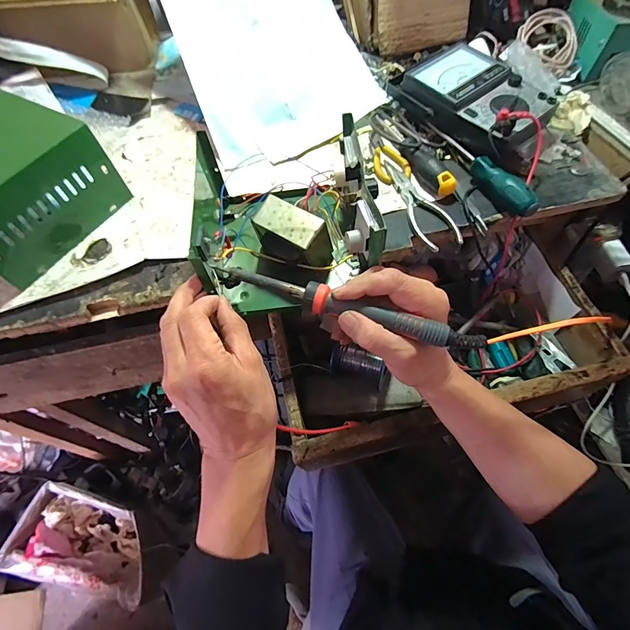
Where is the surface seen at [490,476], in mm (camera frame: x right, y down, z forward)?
(175, 161, 368)

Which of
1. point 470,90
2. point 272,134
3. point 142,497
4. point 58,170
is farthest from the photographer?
point 142,497

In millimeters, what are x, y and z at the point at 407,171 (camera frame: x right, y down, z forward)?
(117, -181, 463)

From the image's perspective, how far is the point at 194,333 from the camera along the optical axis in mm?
264

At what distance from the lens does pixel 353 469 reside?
61.9 cm

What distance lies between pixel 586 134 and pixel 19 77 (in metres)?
0.82

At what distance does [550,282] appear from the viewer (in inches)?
19.45

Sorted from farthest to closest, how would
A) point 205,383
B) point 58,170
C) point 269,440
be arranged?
point 58,170 > point 269,440 > point 205,383

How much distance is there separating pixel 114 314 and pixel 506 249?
20.74 inches

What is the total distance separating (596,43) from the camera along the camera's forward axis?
49.8 centimetres

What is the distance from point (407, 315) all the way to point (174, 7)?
19.06 inches

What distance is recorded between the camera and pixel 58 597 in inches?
35.60

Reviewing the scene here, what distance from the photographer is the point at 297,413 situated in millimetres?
415

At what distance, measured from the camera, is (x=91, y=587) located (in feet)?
2.62

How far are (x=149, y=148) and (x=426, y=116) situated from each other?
1.259 feet

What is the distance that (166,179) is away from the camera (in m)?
0.49

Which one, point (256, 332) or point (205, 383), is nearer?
point (205, 383)

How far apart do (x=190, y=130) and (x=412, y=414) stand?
496 millimetres

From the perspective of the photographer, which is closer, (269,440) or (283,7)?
(269,440)

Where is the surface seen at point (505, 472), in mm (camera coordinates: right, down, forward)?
(182, 150, 351)

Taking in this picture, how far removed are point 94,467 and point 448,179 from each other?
1.14 metres

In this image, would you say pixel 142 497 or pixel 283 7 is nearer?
pixel 283 7

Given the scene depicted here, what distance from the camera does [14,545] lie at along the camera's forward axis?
2.696 ft
